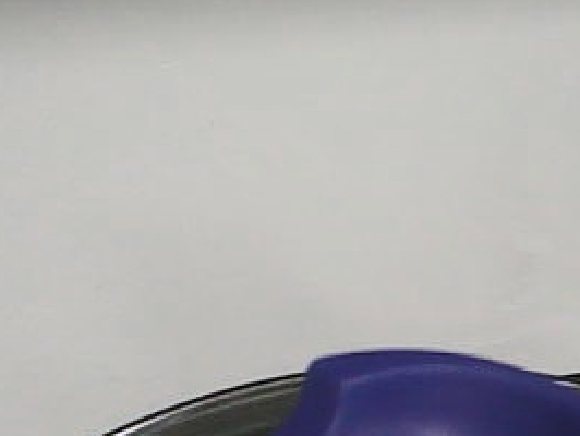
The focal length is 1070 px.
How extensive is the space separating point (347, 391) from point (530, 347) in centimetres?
47.2

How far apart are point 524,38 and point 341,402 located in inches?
16.61

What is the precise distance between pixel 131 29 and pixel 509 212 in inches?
8.24

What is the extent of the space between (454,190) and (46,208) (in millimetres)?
191

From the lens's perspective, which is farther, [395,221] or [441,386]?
[395,221]

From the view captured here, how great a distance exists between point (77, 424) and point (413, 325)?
0.166 m

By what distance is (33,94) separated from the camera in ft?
1.440

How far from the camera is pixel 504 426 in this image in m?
0.111

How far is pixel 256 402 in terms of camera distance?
0.183 metres

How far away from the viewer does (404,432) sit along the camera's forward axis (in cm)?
11.2

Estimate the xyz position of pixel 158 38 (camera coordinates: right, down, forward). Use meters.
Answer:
(-0.054, -0.074, 0.449)

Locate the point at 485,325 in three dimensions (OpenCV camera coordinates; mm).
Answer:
(101, 56, 551)

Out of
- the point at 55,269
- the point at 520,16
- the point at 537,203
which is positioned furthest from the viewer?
the point at 537,203

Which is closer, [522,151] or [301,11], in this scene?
[301,11]

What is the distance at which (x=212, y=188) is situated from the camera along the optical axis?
47.8 centimetres

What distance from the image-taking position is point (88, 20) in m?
0.437

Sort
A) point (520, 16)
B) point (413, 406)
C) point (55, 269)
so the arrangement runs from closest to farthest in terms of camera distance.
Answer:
point (413, 406)
point (55, 269)
point (520, 16)

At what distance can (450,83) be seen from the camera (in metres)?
0.501

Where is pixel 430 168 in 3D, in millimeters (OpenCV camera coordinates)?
(67, -24, 511)

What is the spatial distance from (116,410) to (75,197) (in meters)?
0.105

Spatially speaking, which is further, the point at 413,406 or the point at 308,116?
the point at 308,116

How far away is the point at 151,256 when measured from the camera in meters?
0.478

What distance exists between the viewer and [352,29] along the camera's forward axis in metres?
0.476
